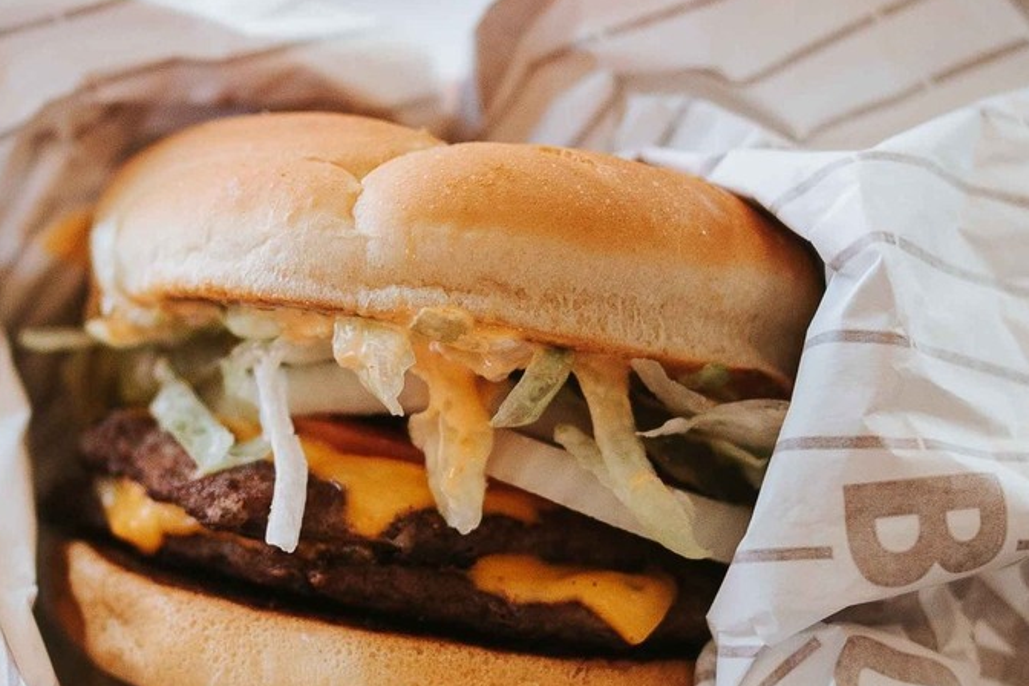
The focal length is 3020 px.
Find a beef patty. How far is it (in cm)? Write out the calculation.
Position in the image: (395, 558)
Edge pixels: (86, 464), (703, 623)
Size in the image = sqrt((703 - 86)^2 + (623 - 464)^2) = 637 px
True size ≈ 9.2 cm
Depth = focal length * true size / size in the image = 3020 * 9.2 / 637 = 43.6 cm
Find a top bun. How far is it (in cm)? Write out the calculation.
Position in the image: (457, 238)
Edge pixels: (106, 198), (819, 284)
Size in the image = sqrt((819 - 106)^2 + (284 - 198)^2) = 718 px
True size ≈ 9.8 cm
Depth = focal length * true size / size in the image = 3020 * 9.8 / 718 = 41.2 cm
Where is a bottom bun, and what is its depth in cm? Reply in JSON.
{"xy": [371, 674], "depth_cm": 41.8}
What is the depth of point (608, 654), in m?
0.430
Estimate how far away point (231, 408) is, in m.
0.445
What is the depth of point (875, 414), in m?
0.399
